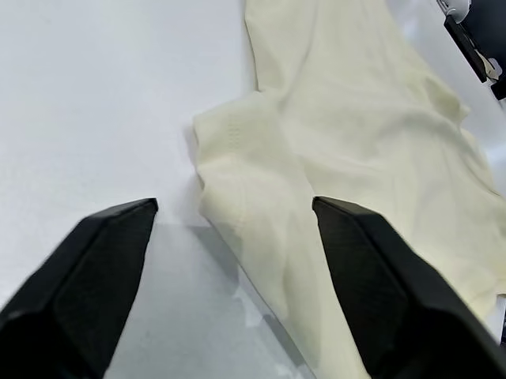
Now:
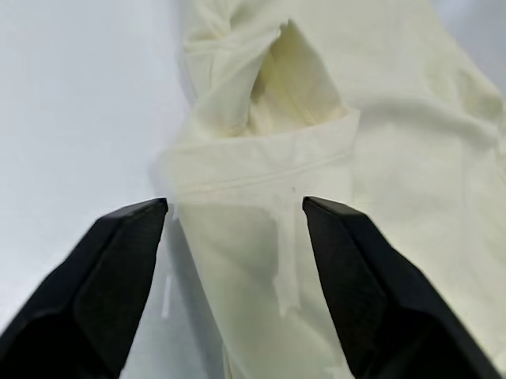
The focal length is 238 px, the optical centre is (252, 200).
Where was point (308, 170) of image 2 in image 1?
[272, 143]
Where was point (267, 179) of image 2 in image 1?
[229, 145]
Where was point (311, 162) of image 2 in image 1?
[275, 135]
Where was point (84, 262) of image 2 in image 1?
on the gripper
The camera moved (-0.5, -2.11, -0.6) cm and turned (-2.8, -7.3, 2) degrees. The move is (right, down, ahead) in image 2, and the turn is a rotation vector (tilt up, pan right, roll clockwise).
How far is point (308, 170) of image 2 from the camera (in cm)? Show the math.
In image 1: (272, 143)
Lens distortion: small
Corrected for the turn = (272, 143) rotated by (2.8, 7.3, -2) degrees = (301, 128)
Disparity in y = 128 - 170 = -42 px
Pixels from centre = 128 - 200 = -72 px
Depth = (focal length · move down - pixels from centre · move ahead) / disparity = (238 · (-2.11) - (-72) · (-0.6)) / (-42) = (-502.18 - 43.2) / (-42) = -545.38 / (-42) = 13.0 cm
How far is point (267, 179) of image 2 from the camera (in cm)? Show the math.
In image 1: (229, 145)
Lens distortion: small
Corrected for the turn = (229, 145) rotated by (2.8, 7.3, -2) degrees = (257, 133)
Disparity in y = 133 - 179 = -46 px
Pixels from centre = 133 - 200 = -67 px
Depth = (focal length · move down - pixels from centre · move ahead) / disparity = (238 · (-2.11) - (-67) · (-0.6)) / (-46) = (-502.18 - 40.2) / (-46) = -542.38 / (-46) = 11.8 cm
